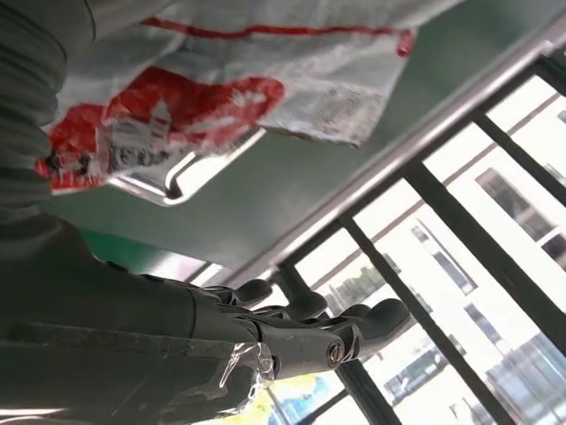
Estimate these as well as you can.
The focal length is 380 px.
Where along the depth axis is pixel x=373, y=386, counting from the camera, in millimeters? 3194 millimeters.
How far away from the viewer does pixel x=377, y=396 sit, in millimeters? Close to 3157 millimeters.
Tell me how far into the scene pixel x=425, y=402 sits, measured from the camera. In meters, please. It's 3.072 meters away.
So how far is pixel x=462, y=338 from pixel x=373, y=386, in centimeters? ~86.0 centimeters
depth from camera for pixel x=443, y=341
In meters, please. It's 3.116 meters away.
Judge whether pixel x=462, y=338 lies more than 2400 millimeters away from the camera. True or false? True.
